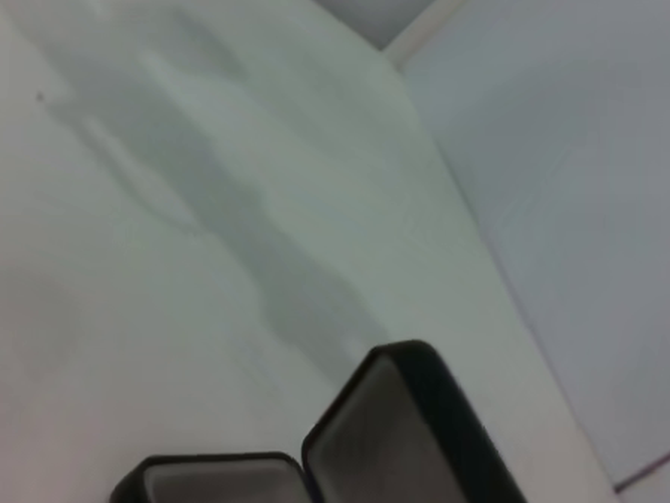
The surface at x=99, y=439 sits 23.3 cm from the camera.
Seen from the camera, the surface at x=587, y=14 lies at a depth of 57.8 cm.
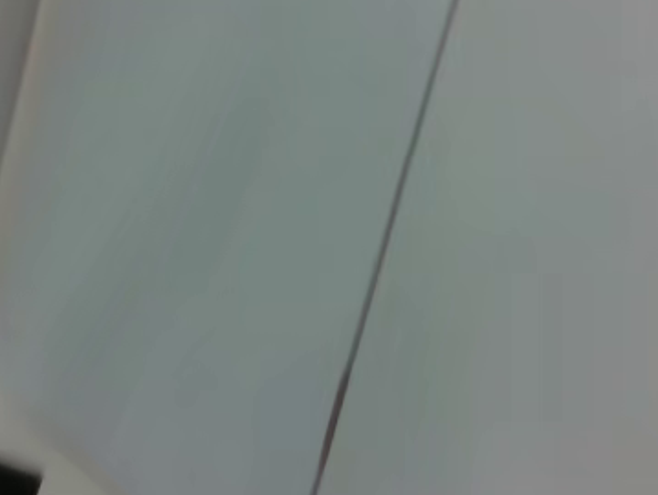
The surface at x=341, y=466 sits 57.6 cm from the camera.
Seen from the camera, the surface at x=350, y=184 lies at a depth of 58.0 cm.
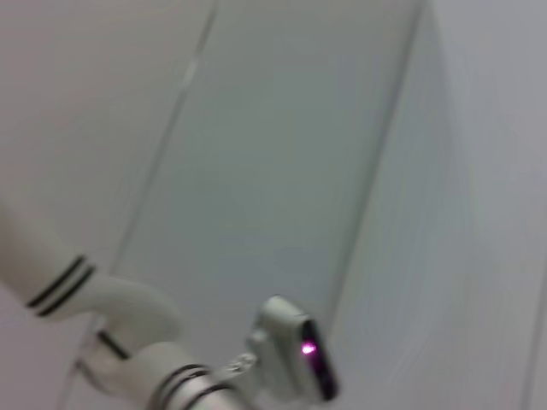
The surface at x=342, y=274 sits 84.1 cm from the camera.
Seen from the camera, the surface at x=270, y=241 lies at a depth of 79.7 cm.
